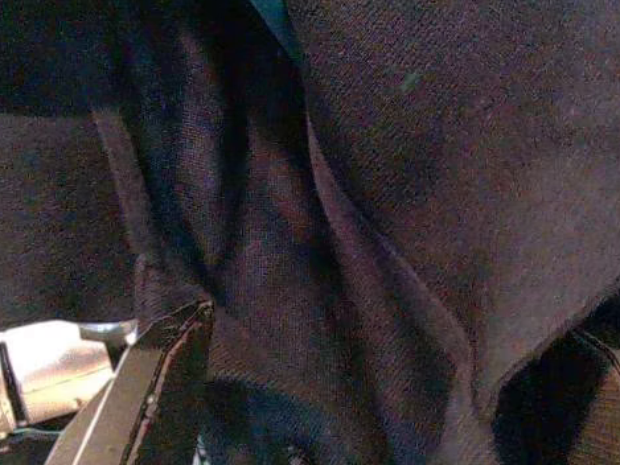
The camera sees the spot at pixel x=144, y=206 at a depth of 0.115 m.
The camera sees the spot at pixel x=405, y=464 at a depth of 0.097 m.
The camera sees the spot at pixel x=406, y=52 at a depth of 0.088 m.
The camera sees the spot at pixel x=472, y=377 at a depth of 0.083 m.
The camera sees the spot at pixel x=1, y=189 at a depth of 0.111 m.
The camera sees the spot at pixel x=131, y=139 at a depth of 0.115 m.
